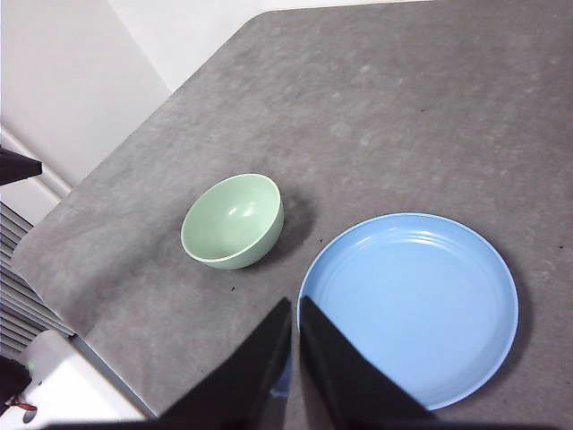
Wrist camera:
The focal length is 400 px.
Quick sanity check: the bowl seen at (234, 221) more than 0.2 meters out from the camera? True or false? true
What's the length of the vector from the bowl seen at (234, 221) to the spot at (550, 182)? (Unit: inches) 14.8
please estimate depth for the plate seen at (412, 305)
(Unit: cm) 39.0
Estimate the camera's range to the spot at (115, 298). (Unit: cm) 55.5
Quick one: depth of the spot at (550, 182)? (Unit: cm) 42.1
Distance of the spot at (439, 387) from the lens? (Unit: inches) 13.3
